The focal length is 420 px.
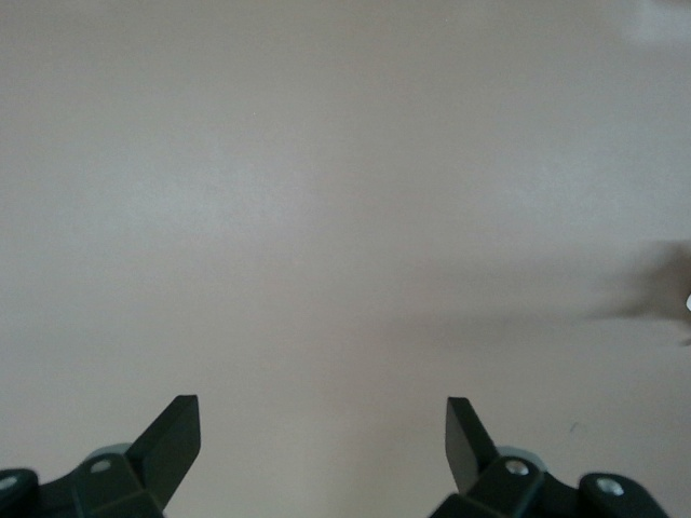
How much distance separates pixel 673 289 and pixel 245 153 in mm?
673

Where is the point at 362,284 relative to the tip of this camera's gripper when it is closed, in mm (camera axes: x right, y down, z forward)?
(30, -31, 465)

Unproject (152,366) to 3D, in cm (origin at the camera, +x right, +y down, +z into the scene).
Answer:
(-30.3, 15.9, 64.3)

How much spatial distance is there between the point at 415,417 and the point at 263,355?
0.25 meters

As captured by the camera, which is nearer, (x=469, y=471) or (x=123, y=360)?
(x=469, y=471)

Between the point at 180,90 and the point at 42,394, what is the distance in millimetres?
515

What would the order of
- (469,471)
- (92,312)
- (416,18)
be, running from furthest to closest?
(92,312) → (416,18) → (469,471)

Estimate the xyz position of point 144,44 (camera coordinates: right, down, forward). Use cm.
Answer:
(-29.7, -31.7, 60.1)

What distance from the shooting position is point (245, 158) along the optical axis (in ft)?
2.01

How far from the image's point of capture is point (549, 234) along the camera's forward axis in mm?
621

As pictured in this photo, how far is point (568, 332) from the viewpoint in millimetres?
634

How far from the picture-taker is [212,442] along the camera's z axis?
653 mm

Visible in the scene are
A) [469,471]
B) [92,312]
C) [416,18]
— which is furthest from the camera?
[92,312]

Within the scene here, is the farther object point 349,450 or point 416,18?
point 349,450

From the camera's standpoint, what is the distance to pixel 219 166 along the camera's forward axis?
0.61 m

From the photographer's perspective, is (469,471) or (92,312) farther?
(92,312)

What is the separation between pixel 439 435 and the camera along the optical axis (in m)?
0.65

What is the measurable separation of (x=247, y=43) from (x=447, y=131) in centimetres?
31.5

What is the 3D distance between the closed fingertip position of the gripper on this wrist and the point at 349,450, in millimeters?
541

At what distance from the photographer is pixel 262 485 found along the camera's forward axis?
66.0 centimetres

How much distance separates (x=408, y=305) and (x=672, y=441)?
1.529 feet

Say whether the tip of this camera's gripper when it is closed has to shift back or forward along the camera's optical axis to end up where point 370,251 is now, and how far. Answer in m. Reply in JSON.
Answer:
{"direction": "forward", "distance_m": 0.461}

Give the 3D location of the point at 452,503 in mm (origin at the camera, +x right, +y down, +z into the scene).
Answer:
(21, 49, 85)

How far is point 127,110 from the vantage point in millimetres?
609

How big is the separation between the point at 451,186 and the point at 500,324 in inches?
8.71

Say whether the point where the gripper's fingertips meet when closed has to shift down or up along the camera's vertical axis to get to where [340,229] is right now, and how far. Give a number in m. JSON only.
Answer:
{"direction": "up", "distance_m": 0.113}

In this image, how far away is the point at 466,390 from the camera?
0.64 m
